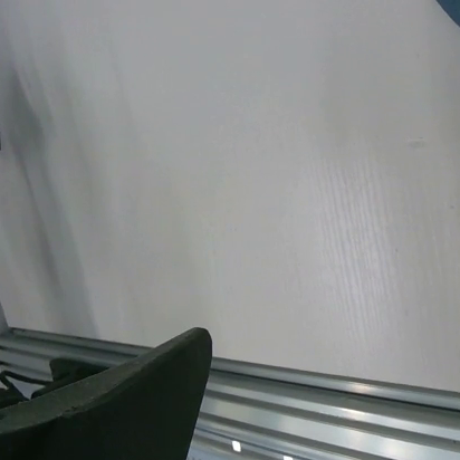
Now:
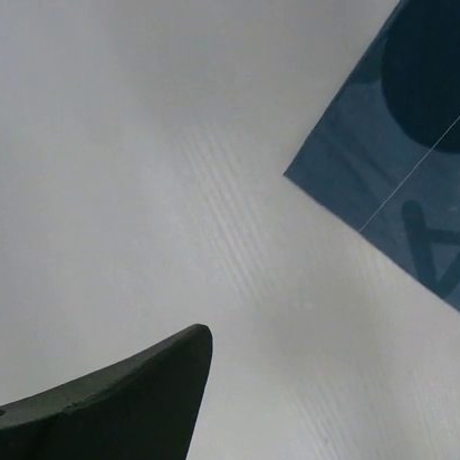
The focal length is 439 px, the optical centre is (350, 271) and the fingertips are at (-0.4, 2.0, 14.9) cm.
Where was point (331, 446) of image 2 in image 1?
[409, 319]
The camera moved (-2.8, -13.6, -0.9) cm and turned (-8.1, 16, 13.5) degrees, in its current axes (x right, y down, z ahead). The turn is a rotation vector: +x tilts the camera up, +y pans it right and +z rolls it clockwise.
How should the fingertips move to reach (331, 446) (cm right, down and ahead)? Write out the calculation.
Same point in image 1: (409, 319)
Lens distortion: small
With the camera's turn undone = (409, 319) rotated by (8.1, -16, -13.5) degrees = (289, 256)
Parallax in y = 256 - 446 = -190 px
Pixels from centre = 256 - 271 = -15 px
Depth = (focal length * move down - pixels from centre * move ahead) / parallax = (439 * (-13.6) - (-15) * (-0.9)) / (-190) = (-5970.4 - 13.5) / (-190) = -5983.9 / (-190) = 31.5 cm
Right of the camera = (x - centre x) * depth / focal length = (331 - 350) * 31.5 / 439 = -1.4 cm
Down from the camera = (y - centre y) * depth / focal length = (446 - 271) * 31.5 / 439 = 12.6 cm
Offset = (right, down, depth) - fingertips = (-1.4, 12.6, 31.5) - (-0.4, 2.0, 14.9) = (-1.0, 10.6, 16.6) cm
Between the fingers? no
